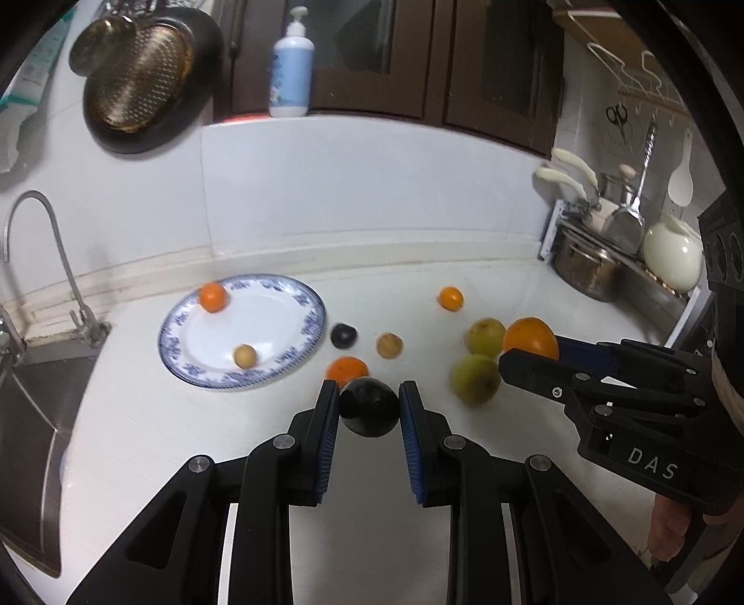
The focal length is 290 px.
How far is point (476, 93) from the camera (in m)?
0.416
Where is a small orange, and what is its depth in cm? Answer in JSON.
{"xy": [530, 334], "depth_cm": 13.7}
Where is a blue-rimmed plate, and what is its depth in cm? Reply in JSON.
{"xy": [275, 313], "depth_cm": 36.2}
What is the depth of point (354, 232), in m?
0.466
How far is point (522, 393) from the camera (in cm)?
28.9
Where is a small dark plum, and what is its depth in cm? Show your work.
Location: (368, 404)
Edge pixels: (369, 377), (369, 437)
Apparent size = 437 − 377 = 60 px
True size ≈ 2.6 cm
Distance = focal length × true size ÷ apparent size = 290 × 2.6 ÷ 60 = 12.6 cm
